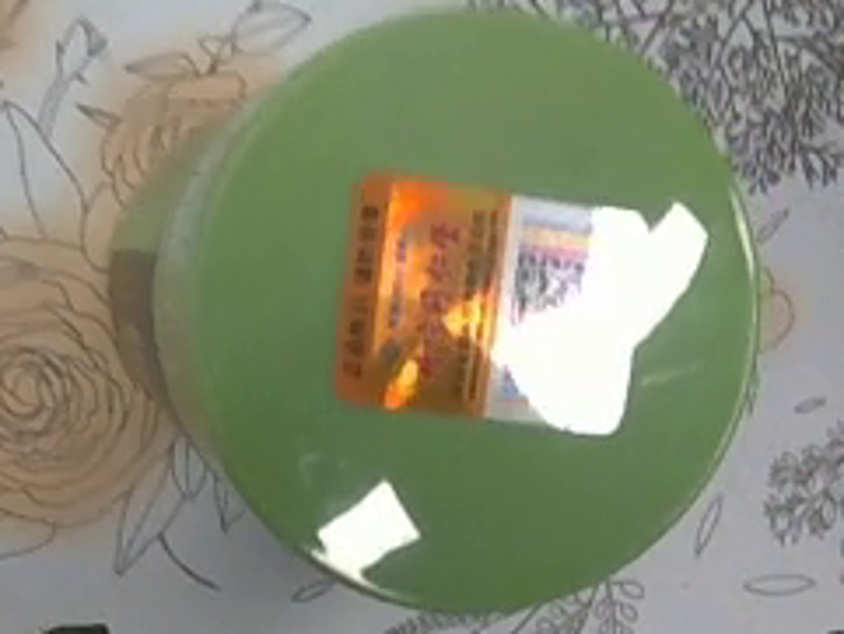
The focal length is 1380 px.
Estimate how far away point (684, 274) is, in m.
0.115
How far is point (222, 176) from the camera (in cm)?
10.3
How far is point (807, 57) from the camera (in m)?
0.230
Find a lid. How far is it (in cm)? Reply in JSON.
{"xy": [471, 481], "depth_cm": 11.2}
